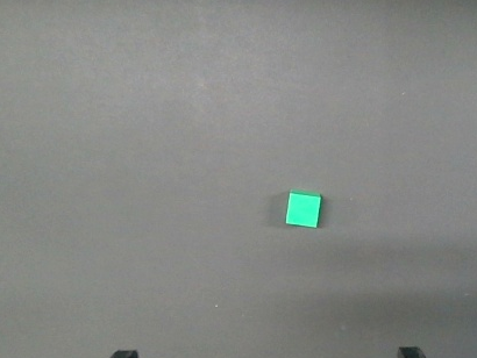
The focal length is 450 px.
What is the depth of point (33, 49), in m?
0.515
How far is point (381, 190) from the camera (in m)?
0.538
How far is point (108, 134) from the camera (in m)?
0.529
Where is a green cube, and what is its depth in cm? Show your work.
Location: (304, 205)
Edge pixels: (301, 226), (306, 191)
Apparent span = √((306 − 301)² + (226 − 191)²) = 35 px
Real span ≈ 4.1 cm
Depth = focal length × real span ÷ apparent span = 450 × 4.1 ÷ 35 = 52.7 cm
